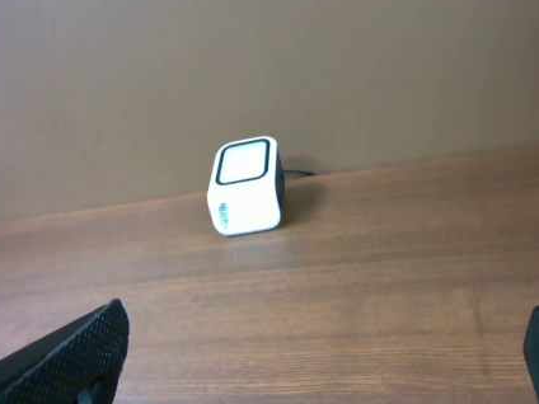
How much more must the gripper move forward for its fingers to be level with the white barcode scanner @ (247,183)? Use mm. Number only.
391
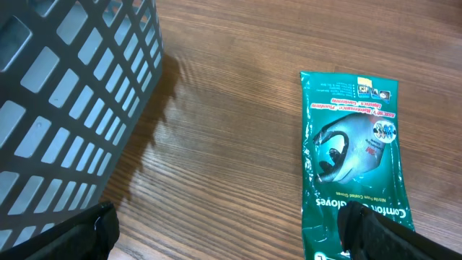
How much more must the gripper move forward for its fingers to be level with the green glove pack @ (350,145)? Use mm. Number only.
194
